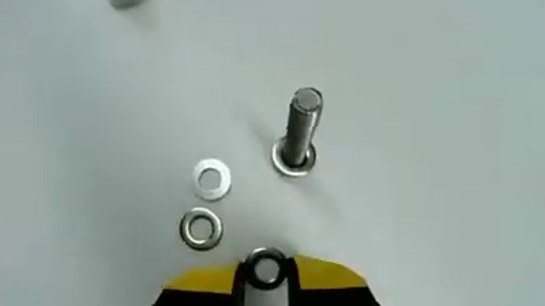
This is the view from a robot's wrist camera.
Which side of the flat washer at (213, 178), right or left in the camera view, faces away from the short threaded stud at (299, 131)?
left
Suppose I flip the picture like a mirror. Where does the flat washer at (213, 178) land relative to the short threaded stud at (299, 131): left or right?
right
